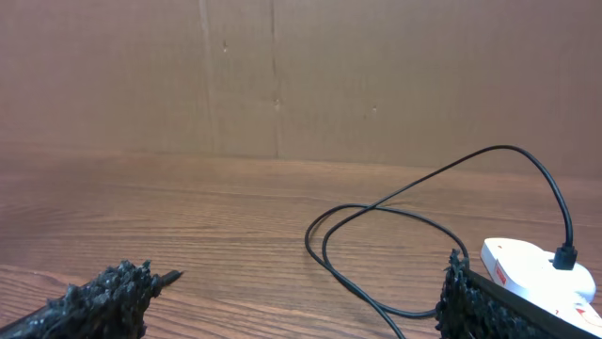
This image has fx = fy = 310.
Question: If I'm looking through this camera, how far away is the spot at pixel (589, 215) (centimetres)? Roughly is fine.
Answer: 45 cm.

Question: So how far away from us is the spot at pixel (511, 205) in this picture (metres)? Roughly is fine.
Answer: 0.47 m.

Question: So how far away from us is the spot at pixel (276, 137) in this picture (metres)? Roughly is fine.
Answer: 0.65 m.

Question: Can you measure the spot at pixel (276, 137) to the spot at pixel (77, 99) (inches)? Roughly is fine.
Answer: 19 in.

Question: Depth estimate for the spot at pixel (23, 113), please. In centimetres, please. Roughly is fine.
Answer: 75 cm.

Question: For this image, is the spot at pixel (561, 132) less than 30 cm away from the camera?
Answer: No.

